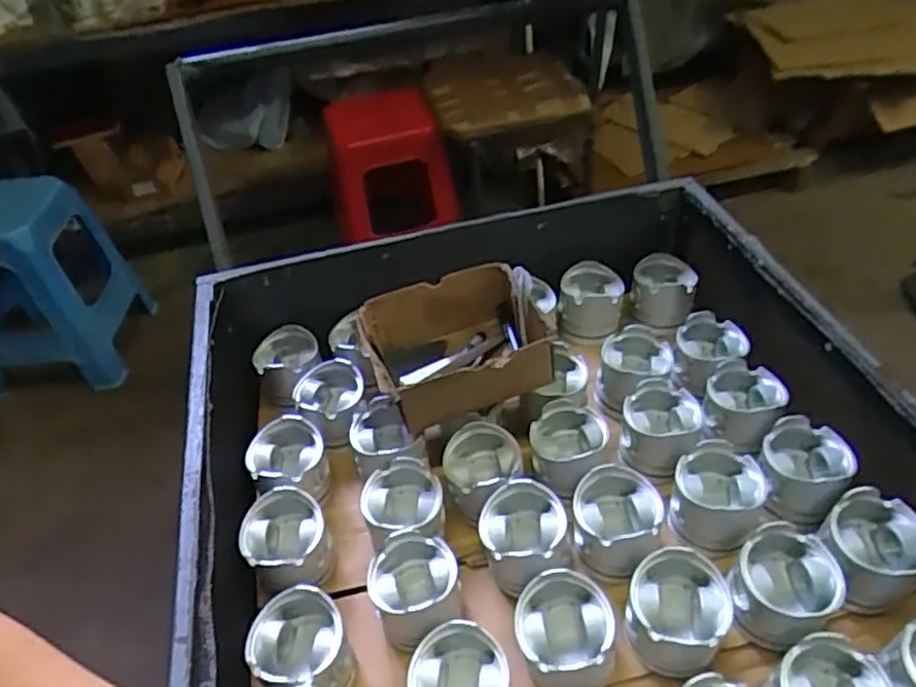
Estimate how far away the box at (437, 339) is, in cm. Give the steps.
Edge pixels: (375, 381), (544, 319)
Actual span ≈ 22.9 cm
Span in pixels = √((544 - 375)² + (381 - 319)²) = 180 px
Focal length ≈ 680 px
Depth = focal length × actual span / span in pixels = 680 × 22.9 / 180 = 86.5 cm
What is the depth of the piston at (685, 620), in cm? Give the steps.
Edge pixels: (678, 546), (678, 678)
Actual span ≈ 13.1 cm
Span in pixels = 678 - 546 = 132 px
Depth = focal length × actual span / span in pixels = 680 × 13.1 / 132 = 67.5 cm
